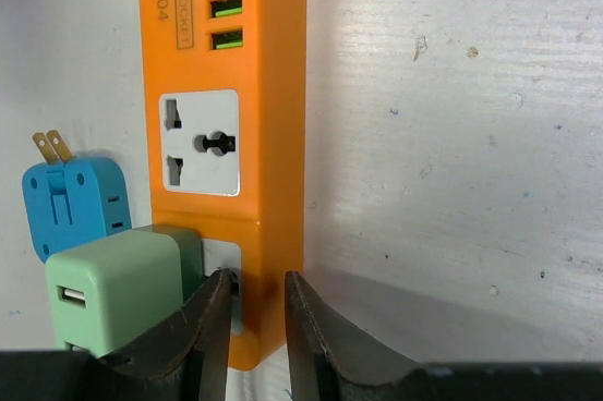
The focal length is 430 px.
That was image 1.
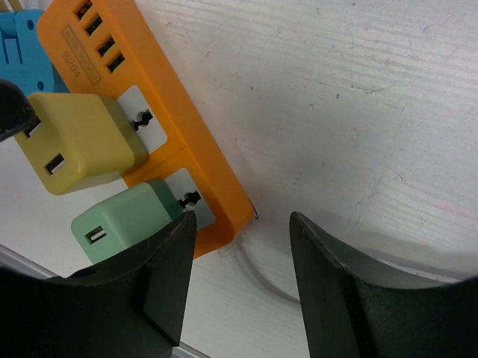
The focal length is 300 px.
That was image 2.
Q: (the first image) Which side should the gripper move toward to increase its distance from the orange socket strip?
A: right
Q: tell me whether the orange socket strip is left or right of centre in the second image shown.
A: left
